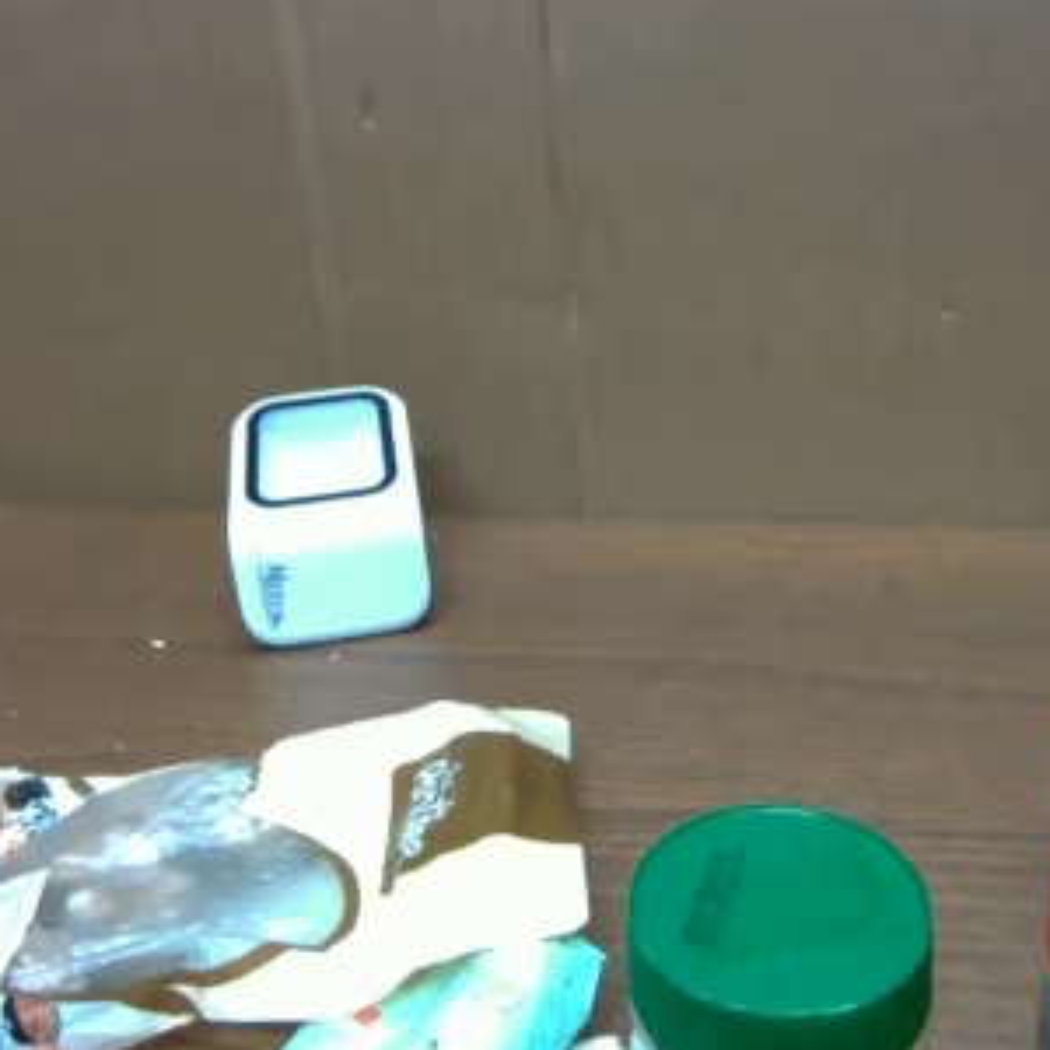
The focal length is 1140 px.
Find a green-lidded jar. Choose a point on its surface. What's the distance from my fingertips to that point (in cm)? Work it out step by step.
Where the fingertips would meet: pixel (564, 979), depth: about 9.5 cm
Green-lidded jar: pixel (782, 918), depth: about 24.0 cm
Forward = object depth - fingertip depth = 24.0 - 9.5 = 14.5 cm
Right of the fingertips: about 4.6 cm
Down from the fingertips: about 4.1 cm
Distance = sqrt(forward^2 + right^2 + down^2) = sqrt(14.5^2 + 4.6^2 + 4.1^2) = 15.8 cm
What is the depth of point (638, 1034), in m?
0.250
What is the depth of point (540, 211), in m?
0.597
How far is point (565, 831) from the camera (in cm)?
33.1
